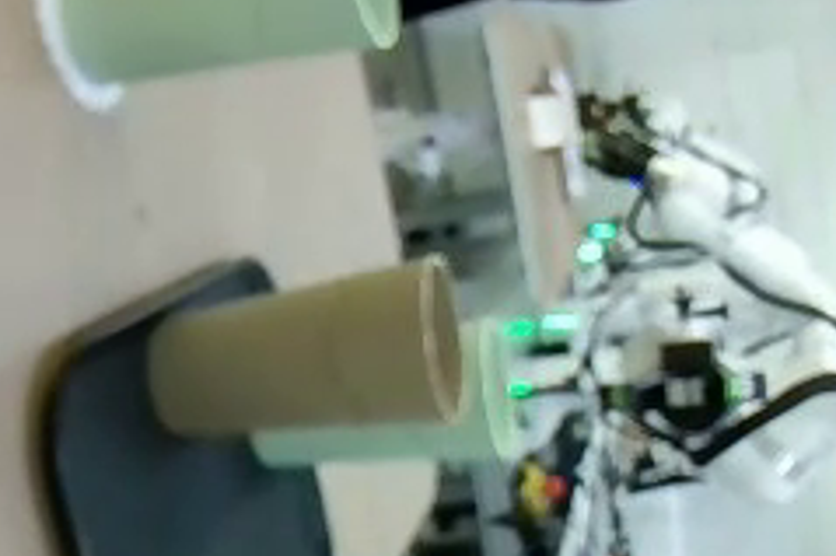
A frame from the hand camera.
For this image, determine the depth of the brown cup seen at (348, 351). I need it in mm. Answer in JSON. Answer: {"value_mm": 634}
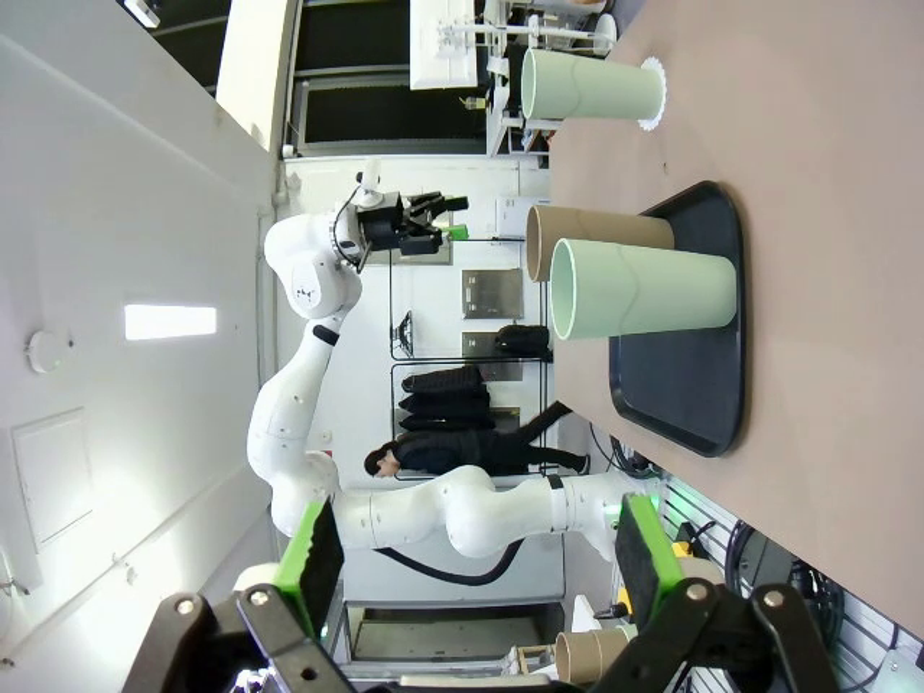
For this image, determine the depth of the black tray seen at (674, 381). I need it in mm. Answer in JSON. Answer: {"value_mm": 553}
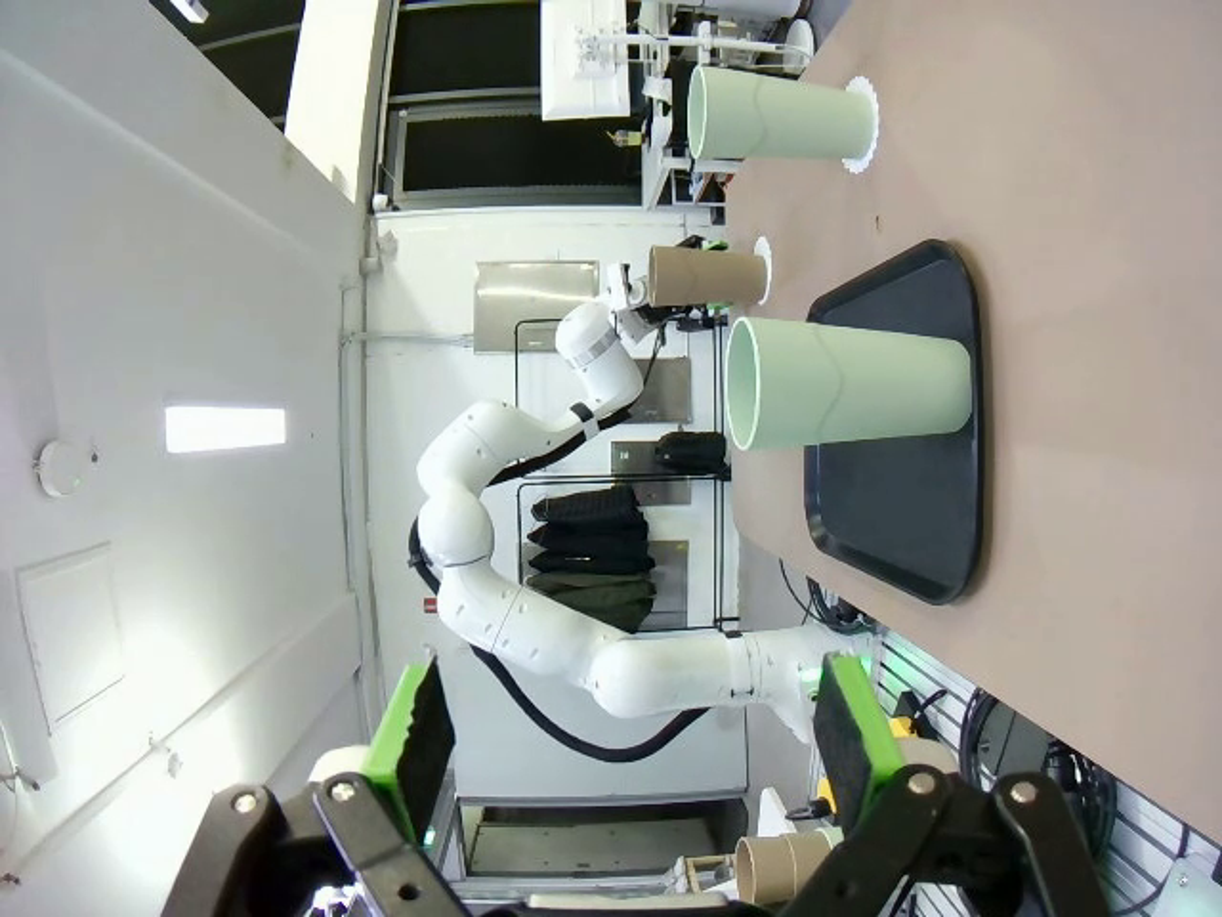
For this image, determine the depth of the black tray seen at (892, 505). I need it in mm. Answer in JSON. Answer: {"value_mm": 552}
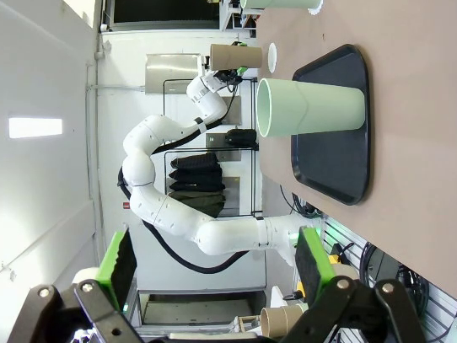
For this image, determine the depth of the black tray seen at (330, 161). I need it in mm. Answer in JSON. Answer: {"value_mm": 552}
